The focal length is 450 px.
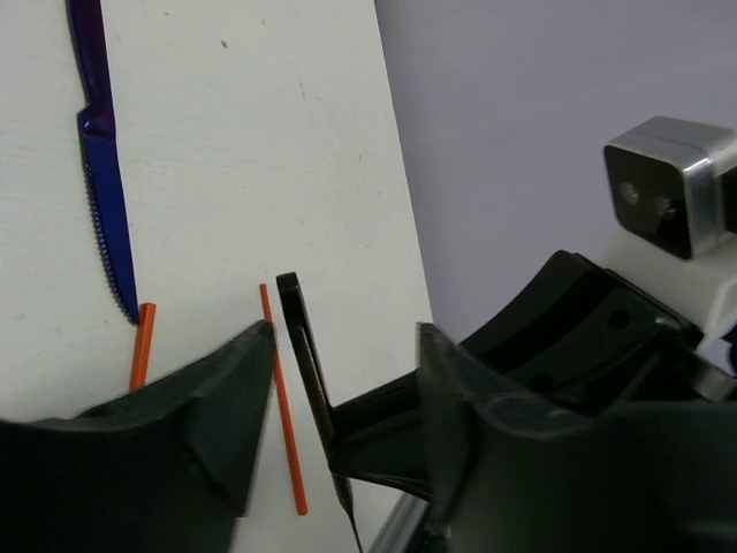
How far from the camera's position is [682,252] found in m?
0.160

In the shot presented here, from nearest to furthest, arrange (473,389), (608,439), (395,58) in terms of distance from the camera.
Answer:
(608,439) → (473,389) → (395,58)

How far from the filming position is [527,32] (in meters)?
0.664

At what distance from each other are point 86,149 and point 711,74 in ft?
2.376

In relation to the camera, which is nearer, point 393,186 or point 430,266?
point 393,186

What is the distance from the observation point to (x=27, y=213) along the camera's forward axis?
210 millimetres

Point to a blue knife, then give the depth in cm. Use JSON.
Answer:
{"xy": [101, 173], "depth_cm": 24.4}

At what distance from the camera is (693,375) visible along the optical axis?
0.463 ft

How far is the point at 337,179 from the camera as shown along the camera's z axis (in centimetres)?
50.1

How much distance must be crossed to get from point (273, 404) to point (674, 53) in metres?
0.676

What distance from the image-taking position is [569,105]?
657 mm

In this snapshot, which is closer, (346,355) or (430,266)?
(346,355)

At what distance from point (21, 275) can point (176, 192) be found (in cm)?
11.0

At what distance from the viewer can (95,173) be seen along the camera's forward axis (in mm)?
241

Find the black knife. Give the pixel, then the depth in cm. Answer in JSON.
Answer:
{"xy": [302, 357], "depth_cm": 14.5}

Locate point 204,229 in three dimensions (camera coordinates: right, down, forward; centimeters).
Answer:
(-10.7, -3.5, 31.1)

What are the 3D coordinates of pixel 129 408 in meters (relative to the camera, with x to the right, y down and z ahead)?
(-0.039, 0.022, 0.077)

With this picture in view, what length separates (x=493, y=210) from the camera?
2.377ft

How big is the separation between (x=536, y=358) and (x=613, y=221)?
0.594m
